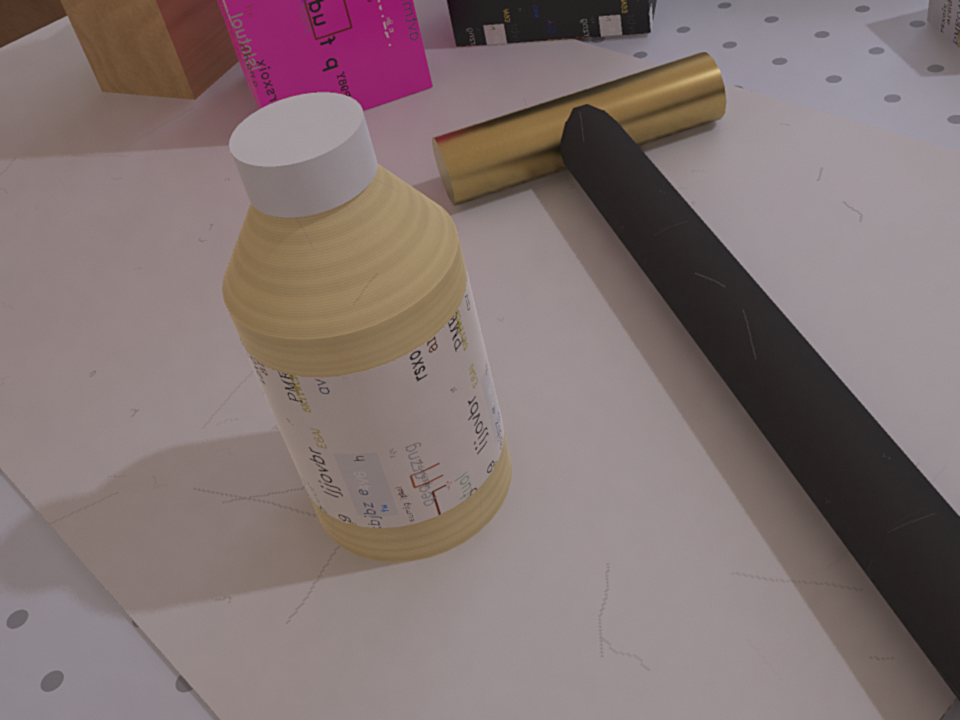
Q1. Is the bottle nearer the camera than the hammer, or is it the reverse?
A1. The bottle

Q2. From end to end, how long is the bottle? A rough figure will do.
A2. 124 mm

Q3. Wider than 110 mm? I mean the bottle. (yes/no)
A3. No

